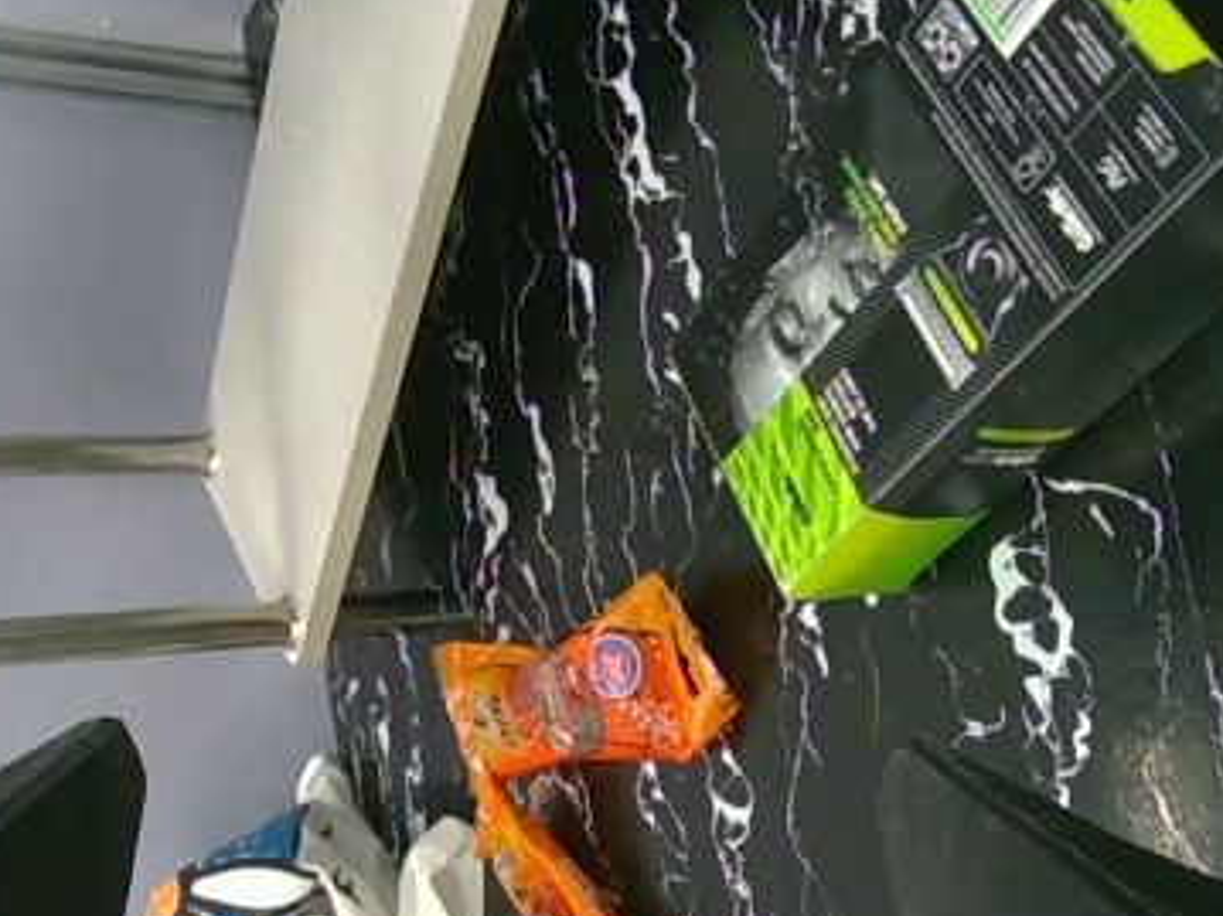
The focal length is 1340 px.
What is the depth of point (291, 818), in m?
0.756
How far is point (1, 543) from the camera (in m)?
0.828
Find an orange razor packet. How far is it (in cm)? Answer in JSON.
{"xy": [556, 900], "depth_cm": 58.5}
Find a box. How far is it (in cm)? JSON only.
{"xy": [1095, 134], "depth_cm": 30.3}
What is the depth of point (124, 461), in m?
0.791
